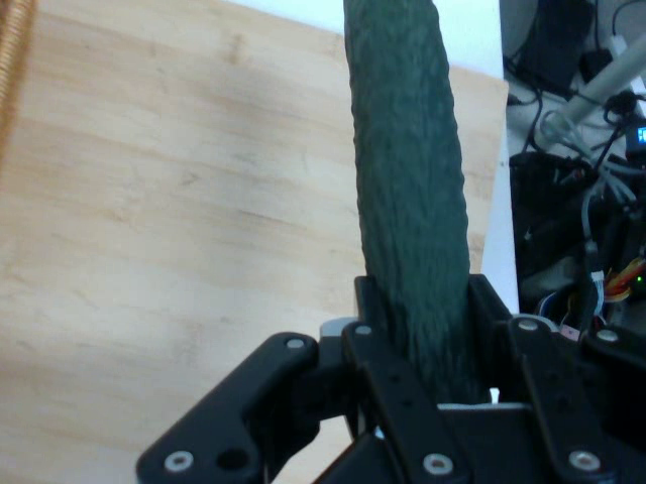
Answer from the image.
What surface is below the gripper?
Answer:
A light wooden board on a white surface.
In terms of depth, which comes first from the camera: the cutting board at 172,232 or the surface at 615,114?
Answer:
the cutting board at 172,232
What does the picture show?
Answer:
A black robot gripper holds a long, dark green cucumber above a light wooden board, with a tangle of cables off to the right.
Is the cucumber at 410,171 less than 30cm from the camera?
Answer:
yes
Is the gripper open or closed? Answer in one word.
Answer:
Closed
